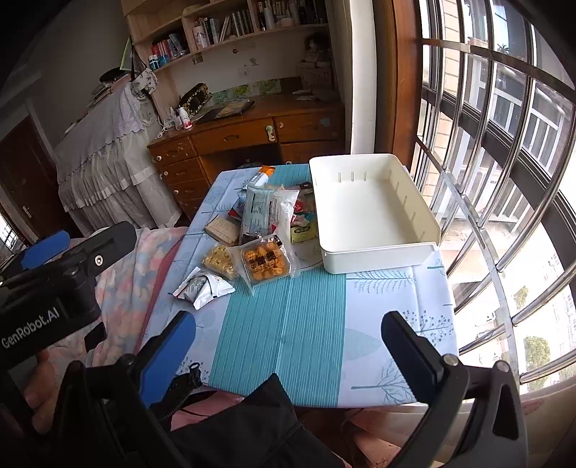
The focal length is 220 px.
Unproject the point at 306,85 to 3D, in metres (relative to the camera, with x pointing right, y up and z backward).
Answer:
(0.114, 1.024, -1.115)

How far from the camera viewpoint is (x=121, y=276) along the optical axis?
2.243 feet

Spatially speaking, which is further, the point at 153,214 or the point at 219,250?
the point at 153,214

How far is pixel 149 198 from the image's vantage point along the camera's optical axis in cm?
132.0

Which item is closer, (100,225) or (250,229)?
(250,229)

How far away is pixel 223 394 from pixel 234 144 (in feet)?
3.777

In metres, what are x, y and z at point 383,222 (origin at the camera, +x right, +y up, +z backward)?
(0.231, 0.061, -0.498)

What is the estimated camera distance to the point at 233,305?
429 millimetres

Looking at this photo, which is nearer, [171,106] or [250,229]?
[250,229]

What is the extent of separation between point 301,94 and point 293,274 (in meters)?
1.193

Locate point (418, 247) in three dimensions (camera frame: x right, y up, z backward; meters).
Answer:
(0.235, 0.000, -0.351)

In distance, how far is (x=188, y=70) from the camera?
3.621ft

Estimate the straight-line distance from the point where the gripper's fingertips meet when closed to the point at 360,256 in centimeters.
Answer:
27.5

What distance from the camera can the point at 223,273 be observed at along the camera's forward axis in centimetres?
46.0

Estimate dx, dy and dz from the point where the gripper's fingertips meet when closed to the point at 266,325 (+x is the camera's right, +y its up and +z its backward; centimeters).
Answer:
(-4.3, -10.9, -26.4)

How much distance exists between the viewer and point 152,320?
42.8 cm

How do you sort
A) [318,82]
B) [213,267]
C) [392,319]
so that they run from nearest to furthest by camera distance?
1. [392,319]
2. [213,267]
3. [318,82]

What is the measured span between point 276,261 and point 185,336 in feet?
1.098

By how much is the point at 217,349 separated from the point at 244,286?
14.5cm

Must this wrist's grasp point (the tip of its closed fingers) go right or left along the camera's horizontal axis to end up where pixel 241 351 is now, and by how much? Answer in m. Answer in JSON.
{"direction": "left", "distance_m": 0.088}

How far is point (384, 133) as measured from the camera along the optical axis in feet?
2.452

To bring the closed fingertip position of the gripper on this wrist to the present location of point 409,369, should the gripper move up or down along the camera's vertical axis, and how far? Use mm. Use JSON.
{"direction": "down", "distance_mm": 17}

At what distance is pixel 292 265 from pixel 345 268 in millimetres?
103

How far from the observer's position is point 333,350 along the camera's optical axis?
34.7 centimetres

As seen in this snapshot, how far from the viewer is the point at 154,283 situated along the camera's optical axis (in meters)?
0.675

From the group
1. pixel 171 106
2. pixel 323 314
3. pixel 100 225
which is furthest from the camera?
pixel 100 225

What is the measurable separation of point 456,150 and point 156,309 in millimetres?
880
